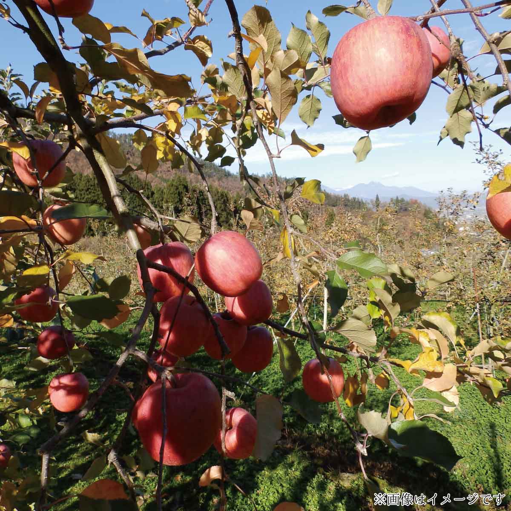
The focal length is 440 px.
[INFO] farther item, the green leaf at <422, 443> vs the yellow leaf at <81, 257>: yellow leaf
